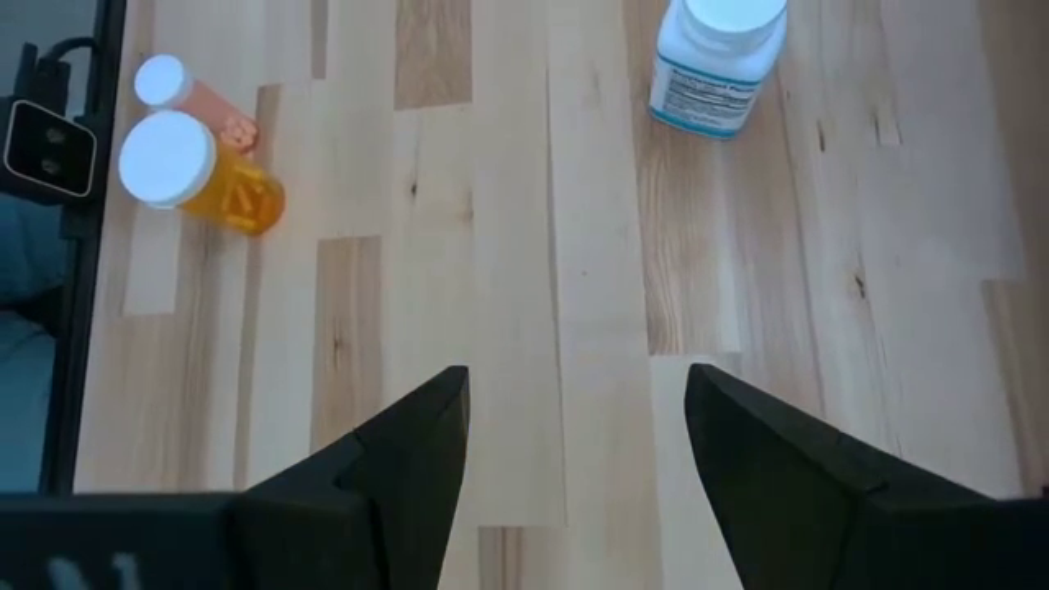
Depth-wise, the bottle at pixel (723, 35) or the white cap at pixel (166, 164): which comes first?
The bottle.
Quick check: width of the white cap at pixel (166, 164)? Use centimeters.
About 4.6 centimeters.
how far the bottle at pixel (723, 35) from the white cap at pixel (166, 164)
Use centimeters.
About 24.8 centimeters.
